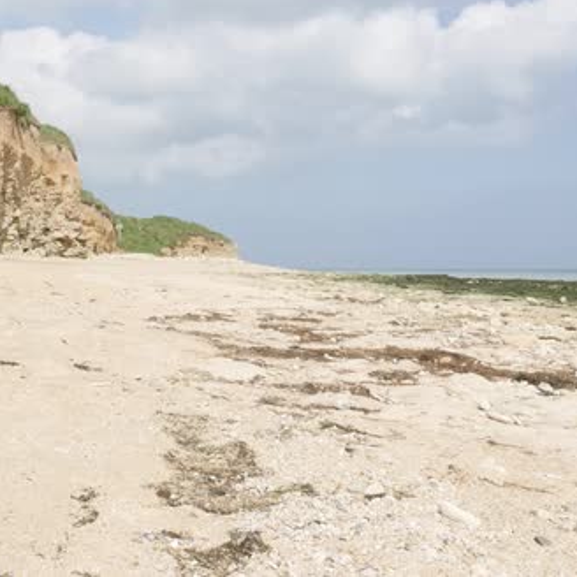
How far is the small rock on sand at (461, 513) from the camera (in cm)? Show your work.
Edge pixels: (438, 505), (480, 525)
Actual size ≈ 24.7 cm
Size in pixels = √((480 - 438)² + (525 - 505)²) = 47 px
Focal length ≈ 720 px
Distance from the camera = focal length · actual size / size in pixels = 720 · 24.7 / 47 = 378.4 cm
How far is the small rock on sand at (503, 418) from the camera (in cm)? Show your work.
Edge pixels: (485, 414), (521, 423)
Actual size ≈ 31.5 cm
Size in pixels = √((521 - 485)² + (423 - 414)²) = 37 px
Distance from the camera = focal length · actual size / size in pixels = 720 · 31.5 / 37 = 613.0 cm
